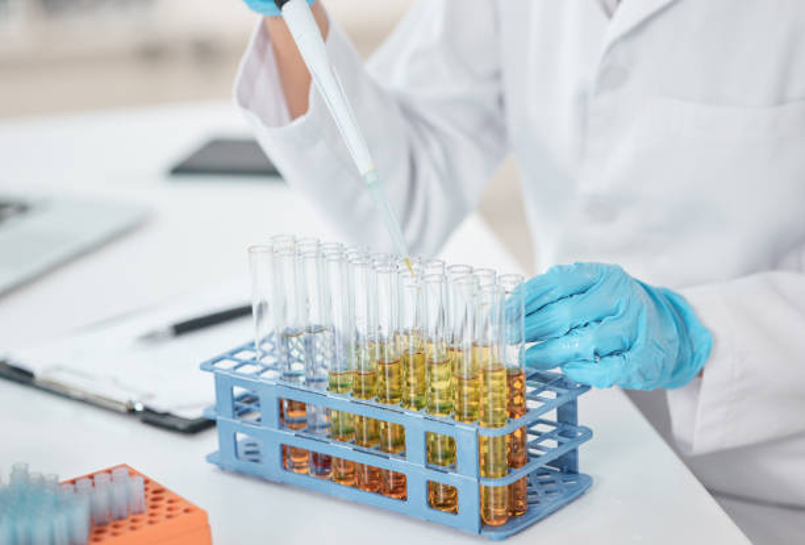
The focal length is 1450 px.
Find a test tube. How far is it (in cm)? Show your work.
Location: (516, 385)
Opposite edges: (513, 274), (518, 514)
Span in pixels = √((518 - 513)² + (514 - 274)²) = 240 px
Actual span ≈ 14.6 cm
Depth = focal length · actual span / span in pixels = 1450 · 14.6 / 240 = 88.2 cm
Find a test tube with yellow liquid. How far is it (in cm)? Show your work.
Location: (492, 400)
Opposite edges: (489, 287), (495, 524)
Span in pixels = √((495 - 489)² + (524 - 287)²) = 237 px
Actual span ≈ 14.2 cm
Depth = focal length · actual span / span in pixels = 1450 · 14.2 / 237 = 86.9 cm
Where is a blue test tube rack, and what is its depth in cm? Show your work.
Location: (267, 437)
Opposite edges: (209, 414), (591, 479)
Span in pixels = √((591 - 209)² + (479 - 414)²) = 387 px
Actual span ≈ 24.8 cm
Depth = focal length · actual span / span in pixels = 1450 · 24.8 / 387 = 92.9 cm
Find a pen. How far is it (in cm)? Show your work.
Location: (196, 324)
Opposite edges: (140, 340), (250, 308)
Span in pixels = √((250 - 140)² + (340 - 308)²) = 115 px
Actual span ≈ 9.6 cm
Depth = focal length · actual span / span in pixels = 1450 · 9.6 / 115 = 121.0 cm
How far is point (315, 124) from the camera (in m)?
1.159
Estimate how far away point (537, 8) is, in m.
1.262
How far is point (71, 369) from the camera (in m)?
1.132
